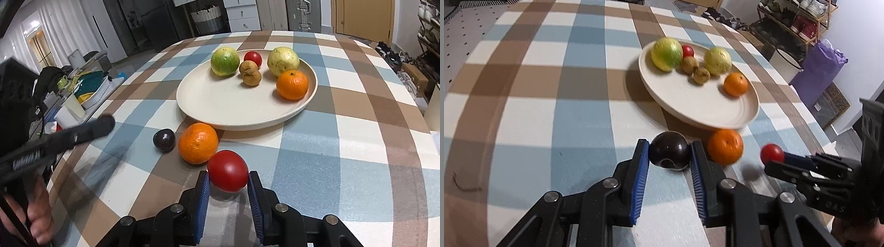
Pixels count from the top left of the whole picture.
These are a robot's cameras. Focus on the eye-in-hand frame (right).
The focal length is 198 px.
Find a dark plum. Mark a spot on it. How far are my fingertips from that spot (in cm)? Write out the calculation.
Where the fingertips would meet: at (669, 146), depth ≈ 13.1 cm
Dark plum: at (669, 155), depth ≈ 11.3 cm
Ahead = object depth - fingertip depth = 11.3 - 13.1 = -1.8 cm
Right of the fingertips ≈ 0.0 cm
Down from the fingertips ≈ 0.1 cm
Distance = √(ahead² + right² + down²) = √((-1.8)² + 0.0² + 0.1²) = 1.8 cm
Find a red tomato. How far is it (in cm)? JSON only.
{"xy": [772, 154], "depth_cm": 19.6}
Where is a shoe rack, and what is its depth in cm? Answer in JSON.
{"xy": [797, 0], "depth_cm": 120.1}
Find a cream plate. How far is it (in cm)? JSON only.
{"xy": [700, 106], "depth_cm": 27.5}
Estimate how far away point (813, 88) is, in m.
1.176
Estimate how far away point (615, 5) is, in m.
0.460
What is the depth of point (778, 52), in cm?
119.3
